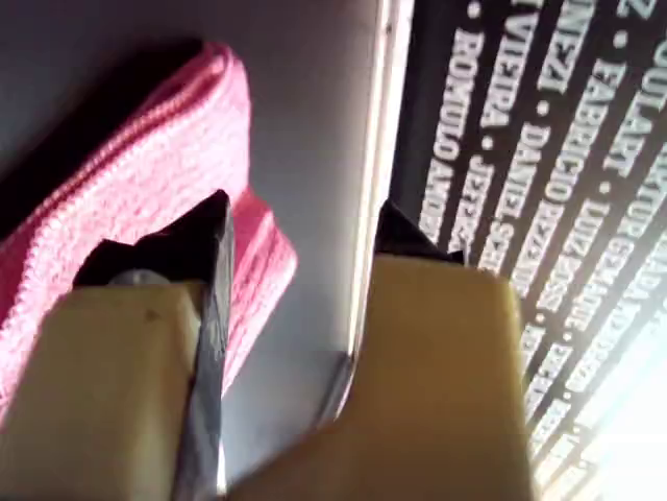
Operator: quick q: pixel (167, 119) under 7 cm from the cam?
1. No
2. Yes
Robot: 1
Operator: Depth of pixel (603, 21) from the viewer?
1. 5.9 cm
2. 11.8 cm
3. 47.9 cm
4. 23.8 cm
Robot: 3
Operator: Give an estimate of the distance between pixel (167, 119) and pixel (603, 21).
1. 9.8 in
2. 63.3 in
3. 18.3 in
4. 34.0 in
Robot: 3
